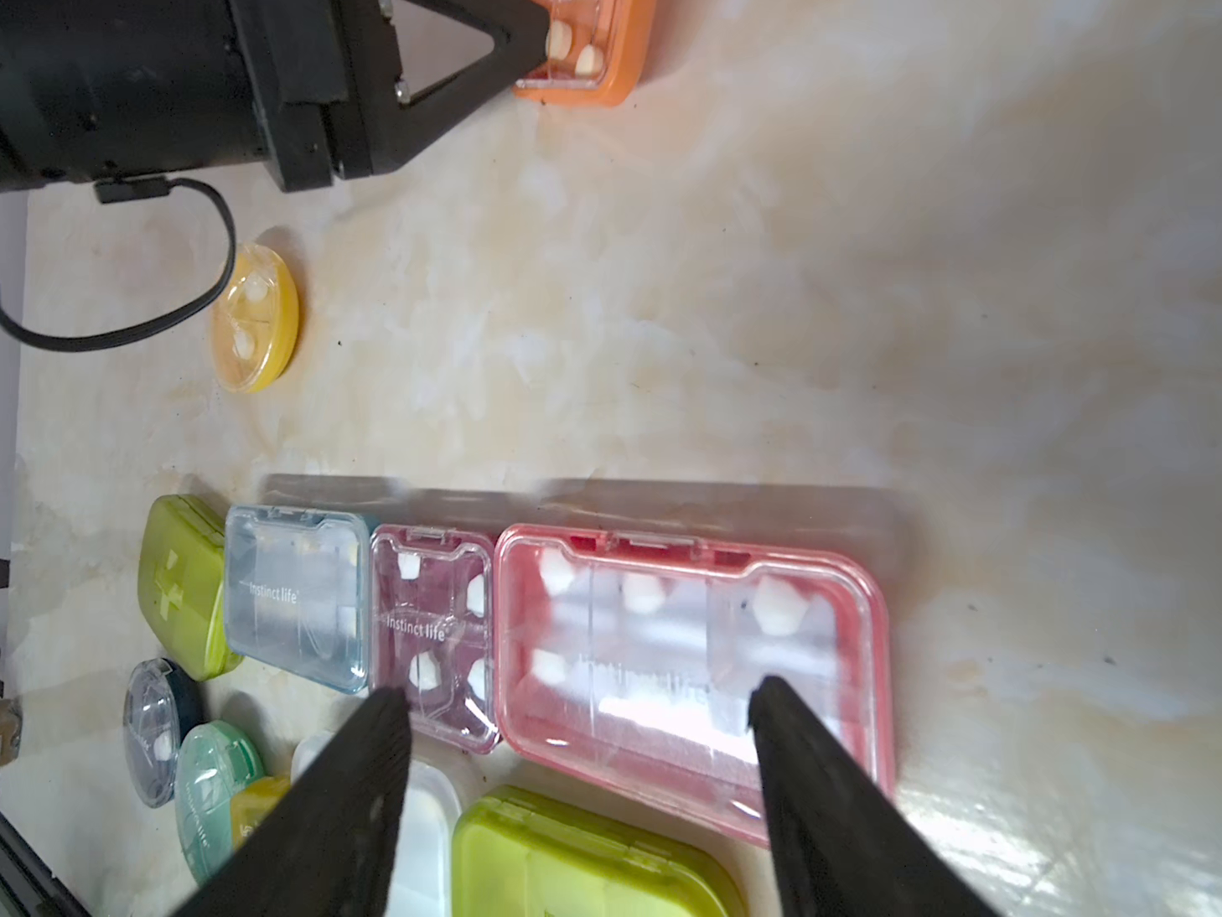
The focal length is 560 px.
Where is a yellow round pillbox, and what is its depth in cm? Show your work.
Location: (256, 320)
Opposite edges: (235, 392), (277, 253)
Size in pixels = √((277 − 235)² + (392 − 253)²) = 145 px
Actual size ≈ 7.8 cm
Depth = focal length × actual size / size in pixels = 560 × 7.8 / 145 = 30.1 cm
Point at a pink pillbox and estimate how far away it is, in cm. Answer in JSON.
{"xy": [690, 660], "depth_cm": 15.8}
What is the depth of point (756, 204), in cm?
17.2
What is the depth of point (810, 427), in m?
0.160
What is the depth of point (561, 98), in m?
0.204
